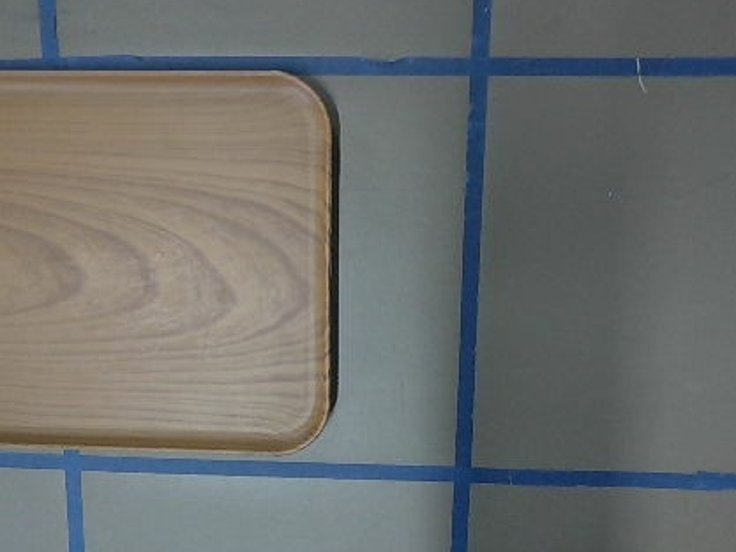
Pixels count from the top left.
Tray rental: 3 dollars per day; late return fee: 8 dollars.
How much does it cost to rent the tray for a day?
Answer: Renting the tray costs 3 dollars per day.
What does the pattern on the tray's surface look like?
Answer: It has a wood grain of curved, nested lines that come to rounded points toward the right.
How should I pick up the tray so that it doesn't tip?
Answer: Keep it level and support both ends.
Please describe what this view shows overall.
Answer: A wooden-looking tray with rounded corners comes in from the left side of the view. It rests on a plain grey surface that is divided into sections by strips of blue tape. The right side of the surface is empty and looks darker than the middle.
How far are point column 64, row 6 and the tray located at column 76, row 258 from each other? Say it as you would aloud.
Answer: fourteen centimetres
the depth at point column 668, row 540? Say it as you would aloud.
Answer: fifty centimetres
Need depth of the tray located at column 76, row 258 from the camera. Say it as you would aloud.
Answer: forty-eight centimetres
